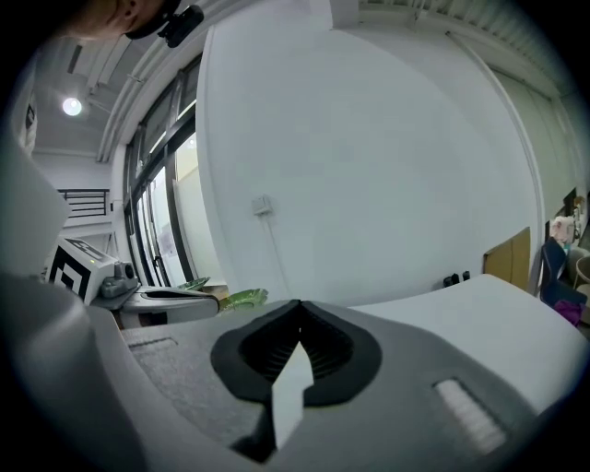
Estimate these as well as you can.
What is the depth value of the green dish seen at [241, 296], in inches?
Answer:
16.4 inches.
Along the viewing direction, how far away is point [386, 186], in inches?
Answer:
19.5 inches.
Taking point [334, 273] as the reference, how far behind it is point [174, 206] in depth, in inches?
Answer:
27.6 inches.
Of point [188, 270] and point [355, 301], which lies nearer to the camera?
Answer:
Point [355, 301].
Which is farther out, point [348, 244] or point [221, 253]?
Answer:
Point [221, 253].
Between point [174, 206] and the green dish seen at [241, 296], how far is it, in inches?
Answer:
62.9 inches.
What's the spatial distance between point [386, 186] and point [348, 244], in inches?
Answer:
11.4 inches.
